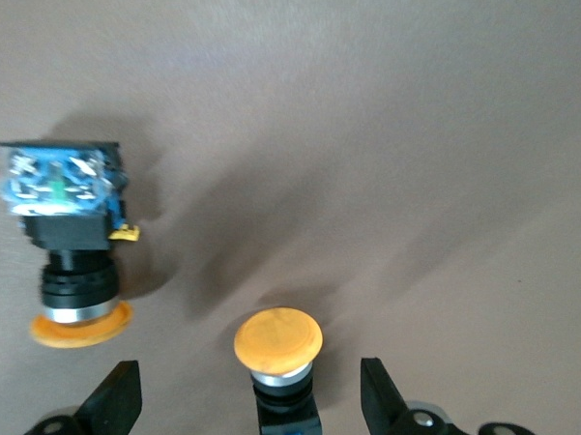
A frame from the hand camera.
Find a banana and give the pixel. I'd need a view that shows the banana, and this one doesn't.
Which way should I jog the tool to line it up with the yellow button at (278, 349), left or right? right
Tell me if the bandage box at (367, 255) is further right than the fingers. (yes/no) I don't see a bandage box.
